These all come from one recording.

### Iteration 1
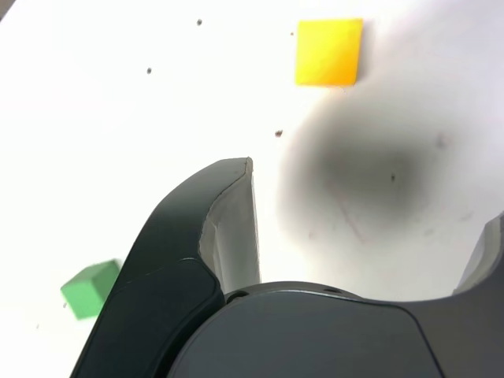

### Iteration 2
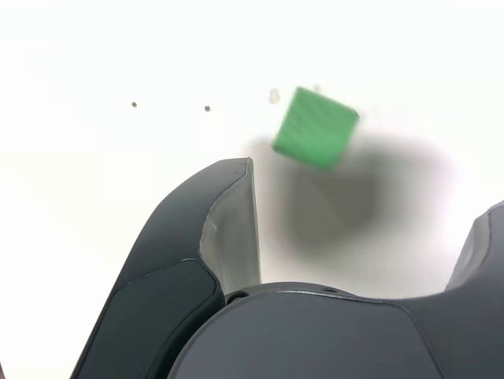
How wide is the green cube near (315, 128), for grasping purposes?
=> ~1.6 in
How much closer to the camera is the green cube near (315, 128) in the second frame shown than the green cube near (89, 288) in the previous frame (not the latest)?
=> 4.3 in
